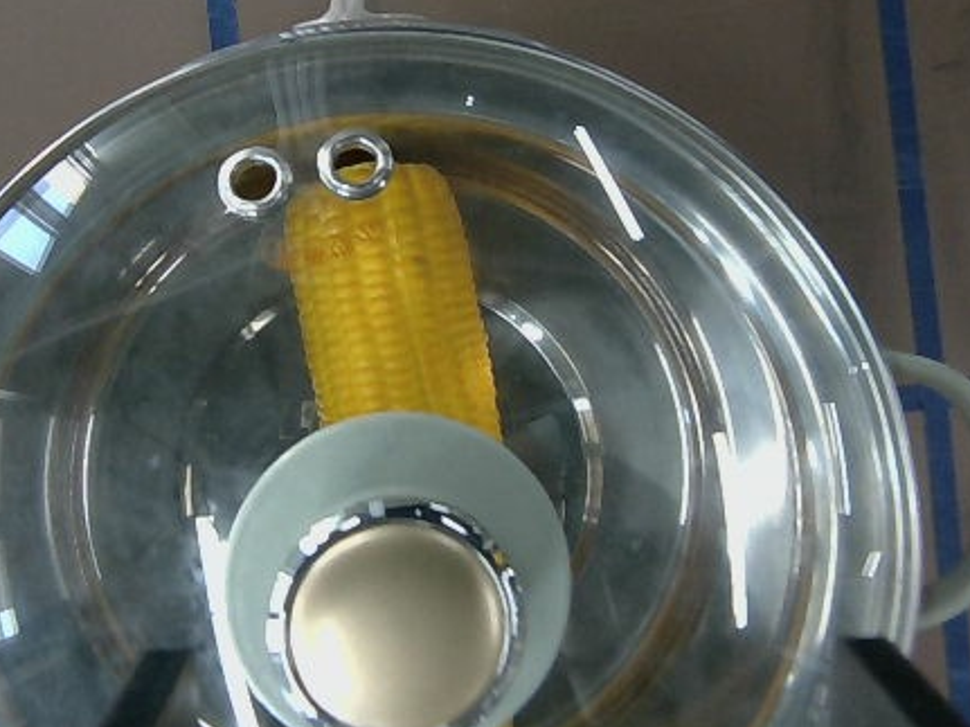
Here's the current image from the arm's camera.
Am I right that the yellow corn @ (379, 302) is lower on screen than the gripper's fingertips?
No.
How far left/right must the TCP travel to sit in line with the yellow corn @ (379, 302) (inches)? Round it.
Close to 1 in left.
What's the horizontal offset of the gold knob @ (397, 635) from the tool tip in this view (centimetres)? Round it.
Estimate: 2 cm left.
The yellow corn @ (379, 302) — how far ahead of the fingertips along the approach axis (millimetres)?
That'd be 119 mm.
